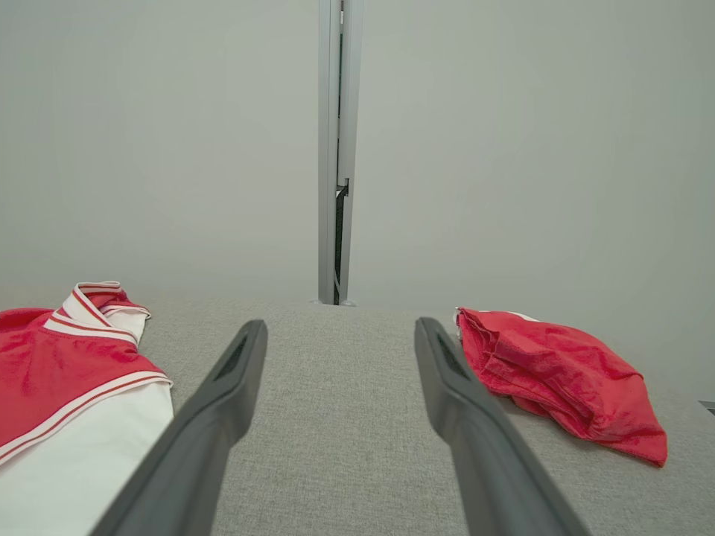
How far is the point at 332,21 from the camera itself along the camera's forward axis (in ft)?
2.138

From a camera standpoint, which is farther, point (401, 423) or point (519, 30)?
point (519, 30)

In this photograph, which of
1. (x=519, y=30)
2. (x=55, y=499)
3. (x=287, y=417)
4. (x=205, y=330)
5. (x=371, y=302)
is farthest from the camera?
(x=371, y=302)

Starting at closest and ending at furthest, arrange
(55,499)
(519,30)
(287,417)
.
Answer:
(55,499) < (287,417) < (519,30)

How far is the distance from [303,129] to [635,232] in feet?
2.187

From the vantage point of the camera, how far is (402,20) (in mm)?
650

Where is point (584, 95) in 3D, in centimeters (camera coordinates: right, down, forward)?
(39.1, -29.7, 67.4)

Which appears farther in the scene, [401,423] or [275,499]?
[401,423]

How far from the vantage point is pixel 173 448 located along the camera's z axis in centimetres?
6.2

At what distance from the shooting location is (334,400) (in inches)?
12.02

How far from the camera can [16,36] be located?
0.662 metres

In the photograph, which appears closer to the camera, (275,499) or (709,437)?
(275,499)

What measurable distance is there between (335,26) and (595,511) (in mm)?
737

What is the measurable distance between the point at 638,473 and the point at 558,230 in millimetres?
561

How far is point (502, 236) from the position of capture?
0.757 metres

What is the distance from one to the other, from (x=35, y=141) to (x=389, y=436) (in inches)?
36.05

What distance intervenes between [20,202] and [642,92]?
1.252 meters

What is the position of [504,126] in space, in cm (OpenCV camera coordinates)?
(26.3, -25.4, 69.7)

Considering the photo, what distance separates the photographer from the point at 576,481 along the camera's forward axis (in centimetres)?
25.2

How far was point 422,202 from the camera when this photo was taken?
74.8 cm

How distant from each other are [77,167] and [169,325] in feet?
1.863

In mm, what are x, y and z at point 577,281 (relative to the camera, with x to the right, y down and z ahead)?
(447, 28, 774)

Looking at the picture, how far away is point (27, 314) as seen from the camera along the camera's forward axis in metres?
0.358
